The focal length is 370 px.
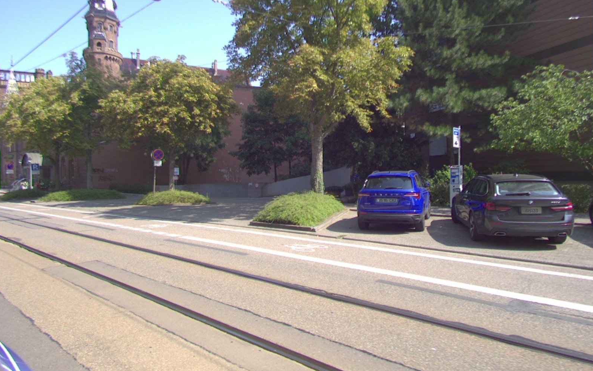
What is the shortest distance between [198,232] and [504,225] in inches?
302

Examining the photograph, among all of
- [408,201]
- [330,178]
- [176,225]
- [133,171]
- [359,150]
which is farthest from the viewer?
[133,171]

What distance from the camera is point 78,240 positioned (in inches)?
375

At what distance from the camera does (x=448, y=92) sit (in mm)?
15019

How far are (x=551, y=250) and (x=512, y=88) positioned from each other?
11.1 metres

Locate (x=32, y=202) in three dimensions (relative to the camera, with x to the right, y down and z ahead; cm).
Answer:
(-1943, 121, 2820)

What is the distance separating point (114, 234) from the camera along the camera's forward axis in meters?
10.8

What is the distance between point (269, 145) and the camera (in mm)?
33555

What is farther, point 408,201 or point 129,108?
point 129,108

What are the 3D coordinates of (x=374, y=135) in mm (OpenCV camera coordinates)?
(3942, -2440, 18701)

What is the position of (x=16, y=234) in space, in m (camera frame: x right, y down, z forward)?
(-7.90, 1.35, 10.87)

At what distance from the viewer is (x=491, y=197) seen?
7.62 metres

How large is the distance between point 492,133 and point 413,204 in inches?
373

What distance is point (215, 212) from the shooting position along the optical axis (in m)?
16.9

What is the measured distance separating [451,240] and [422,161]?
10.4m

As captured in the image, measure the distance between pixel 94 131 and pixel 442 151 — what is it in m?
28.5

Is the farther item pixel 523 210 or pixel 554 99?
pixel 554 99

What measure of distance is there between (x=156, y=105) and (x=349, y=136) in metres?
10.6

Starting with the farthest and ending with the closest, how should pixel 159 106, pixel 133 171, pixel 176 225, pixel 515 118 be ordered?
1. pixel 133 171
2. pixel 159 106
3. pixel 515 118
4. pixel 176 225

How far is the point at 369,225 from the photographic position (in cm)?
1066

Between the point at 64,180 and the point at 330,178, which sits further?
the point at 64,180

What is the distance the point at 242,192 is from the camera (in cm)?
4550

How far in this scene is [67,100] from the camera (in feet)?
94.6
